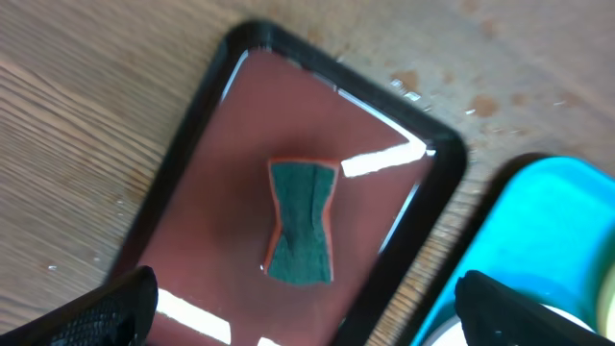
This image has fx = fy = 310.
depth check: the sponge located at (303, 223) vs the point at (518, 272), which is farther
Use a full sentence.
Of the two, the sponge located at (303, 223) and the point at (518, 272), the farther is the point at (518, 272).
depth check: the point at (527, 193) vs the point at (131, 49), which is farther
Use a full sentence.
Of the two, the point at (527, 193) and the point at (131, 49), the farther is the point at (527, 193).
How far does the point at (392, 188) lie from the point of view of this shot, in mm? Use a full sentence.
The point at (392, 188) sits 253 millimetres from the camera.
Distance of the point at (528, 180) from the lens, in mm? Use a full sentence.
In this image, the depth of the point at (528, 180) is roughly 262 millimetres.
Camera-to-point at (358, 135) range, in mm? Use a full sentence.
The point at (358, 135) has a depth from the camera of 246 millimetres.
